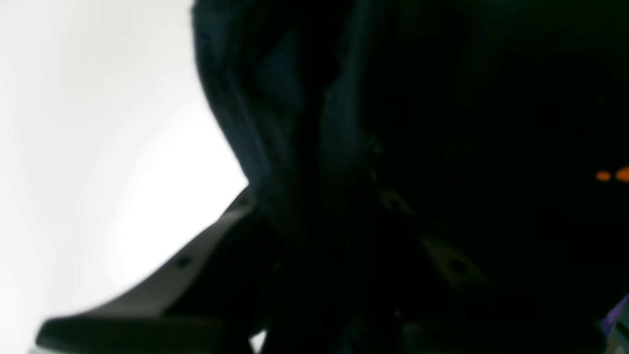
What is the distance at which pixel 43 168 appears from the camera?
158 mm

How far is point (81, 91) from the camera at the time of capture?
0.469 feet

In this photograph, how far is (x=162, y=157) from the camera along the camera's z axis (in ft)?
0.50

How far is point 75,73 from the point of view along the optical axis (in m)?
0.14

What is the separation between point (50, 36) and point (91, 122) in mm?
46

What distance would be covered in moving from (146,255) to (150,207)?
0.03m

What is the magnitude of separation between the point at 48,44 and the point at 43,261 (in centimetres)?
13.4

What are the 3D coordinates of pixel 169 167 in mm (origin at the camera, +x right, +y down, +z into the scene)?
(-86, -7, 153)

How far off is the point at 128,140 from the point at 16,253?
0.12m

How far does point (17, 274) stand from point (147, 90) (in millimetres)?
158

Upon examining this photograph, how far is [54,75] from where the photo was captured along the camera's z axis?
0.462 feet

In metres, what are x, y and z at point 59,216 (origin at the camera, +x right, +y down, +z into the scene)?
(-0.163, 0.023, 0.164)

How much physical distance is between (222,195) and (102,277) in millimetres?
102

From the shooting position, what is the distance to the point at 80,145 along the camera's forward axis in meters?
0.15

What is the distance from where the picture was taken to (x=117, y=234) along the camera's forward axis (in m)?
0.17

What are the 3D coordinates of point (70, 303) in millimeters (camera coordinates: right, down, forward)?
(-167, 83, 176)

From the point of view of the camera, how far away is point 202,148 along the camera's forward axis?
0.15m

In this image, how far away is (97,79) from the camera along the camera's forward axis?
0.463 ft
